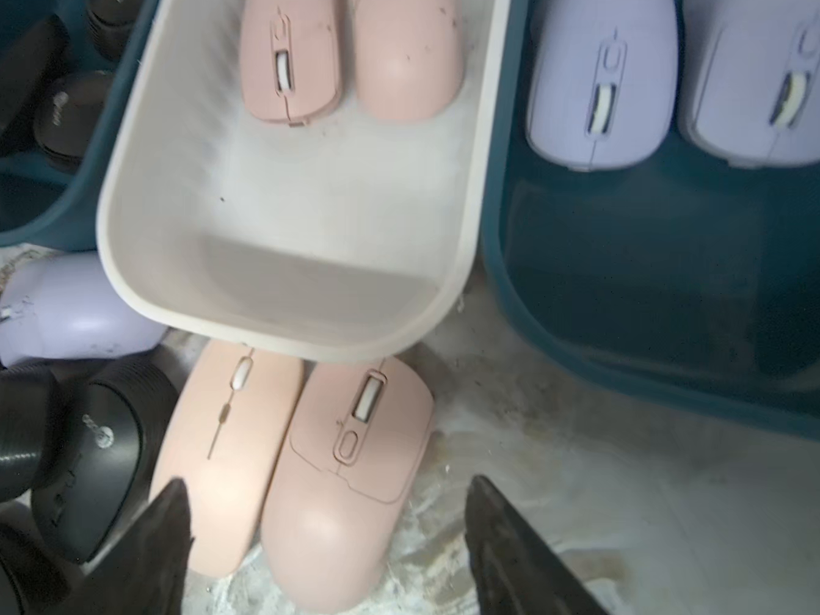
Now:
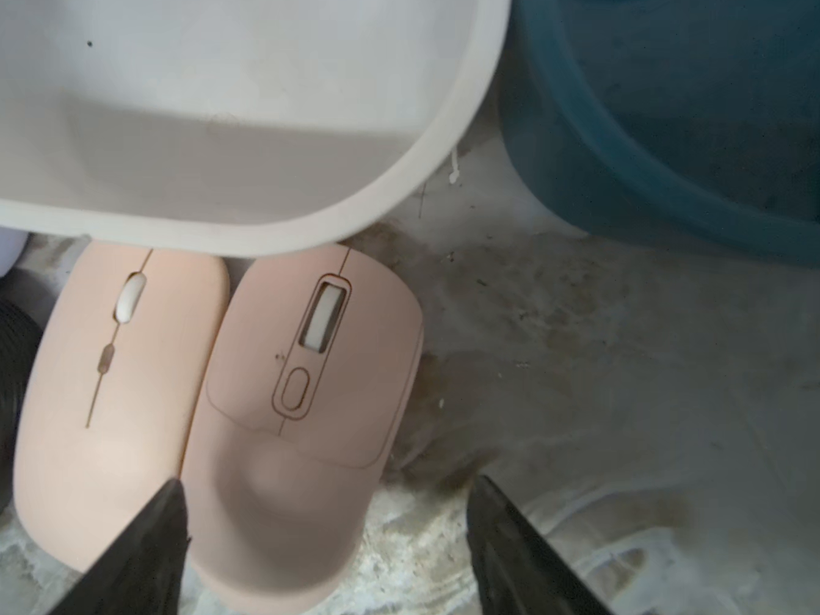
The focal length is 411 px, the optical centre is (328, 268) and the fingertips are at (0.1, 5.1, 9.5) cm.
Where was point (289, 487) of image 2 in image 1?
[339, 512]
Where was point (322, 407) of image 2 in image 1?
[365, 458]
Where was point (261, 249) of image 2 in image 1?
[329, 356]
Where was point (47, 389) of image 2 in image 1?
[182, 431]
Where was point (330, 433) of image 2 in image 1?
[369, 477]
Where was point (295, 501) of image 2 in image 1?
[342, 523]
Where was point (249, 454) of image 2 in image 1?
[315, 485]
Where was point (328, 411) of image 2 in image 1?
[368, 462]
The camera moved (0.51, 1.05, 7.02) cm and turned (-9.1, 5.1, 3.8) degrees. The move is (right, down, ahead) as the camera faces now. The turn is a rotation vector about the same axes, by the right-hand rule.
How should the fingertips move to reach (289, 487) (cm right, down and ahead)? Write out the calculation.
In image 1: (339, 512)
Lens distortion: small, but non-square pixels can throw off triangulation
Depth ≈ 10.5 cm
Right of the camera ≈ -1.0 cm
Down from the camera ≈ 5.2 cm
From the fingertips = (right, down, depth) - fingertips = (-1.0, 5.2, 10.5) - (0.1, 5.1, 9.5) = (-1.1, 0.1, 1.0) cm
If I closed now, would that point be between the fingertips? maybe
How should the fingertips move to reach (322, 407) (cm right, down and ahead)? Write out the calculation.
In image 1: (365, 458)
Lens distortion: small, but non-square pixels can throw off triangulation
Depth ≈ 10.7 cm
Right of the camera ≈ -0.1 cm
Down from the camera ≈ 3.4 cm
From the fingertips = (right, down, depth) - fingertips = (-0.1, 3.4, 10.7) - (0.1, 5.1, 9.5) = (-0.2, -1.7, 1.2) cm
If I closed now, would that point be between the fingertips? no
